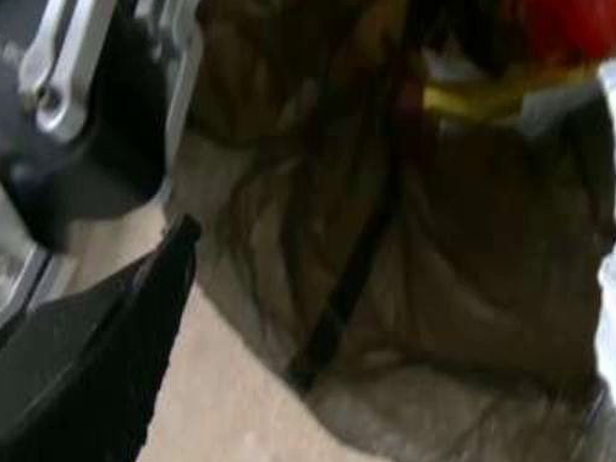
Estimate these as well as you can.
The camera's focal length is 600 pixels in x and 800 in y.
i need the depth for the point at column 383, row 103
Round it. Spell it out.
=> thirty-three centimetres
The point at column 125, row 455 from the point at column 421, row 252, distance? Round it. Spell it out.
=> twenty-two centimetres
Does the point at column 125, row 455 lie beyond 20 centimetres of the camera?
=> no
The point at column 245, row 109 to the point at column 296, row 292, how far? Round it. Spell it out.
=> six centimetres
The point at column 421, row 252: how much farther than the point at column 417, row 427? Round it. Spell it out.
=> seven centimetres
